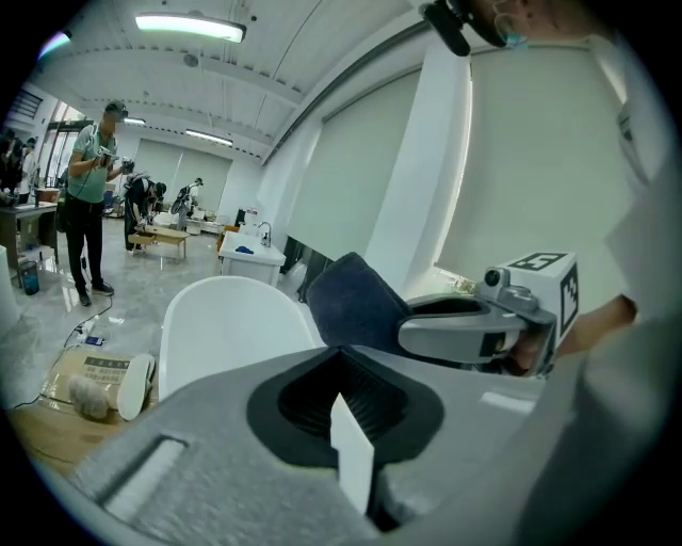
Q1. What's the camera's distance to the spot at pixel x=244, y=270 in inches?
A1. 45.5 inches

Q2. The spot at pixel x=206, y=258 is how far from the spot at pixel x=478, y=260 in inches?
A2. 140.4 inches

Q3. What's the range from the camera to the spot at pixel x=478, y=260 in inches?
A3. 18.2 inches

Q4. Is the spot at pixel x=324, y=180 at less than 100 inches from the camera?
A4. yes

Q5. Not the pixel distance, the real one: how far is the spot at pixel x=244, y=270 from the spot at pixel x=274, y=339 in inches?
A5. 24.0 inches

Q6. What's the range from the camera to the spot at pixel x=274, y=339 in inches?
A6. 35.1 inches

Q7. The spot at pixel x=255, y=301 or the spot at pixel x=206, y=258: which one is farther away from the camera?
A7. the spot at pixel x=206, y=258

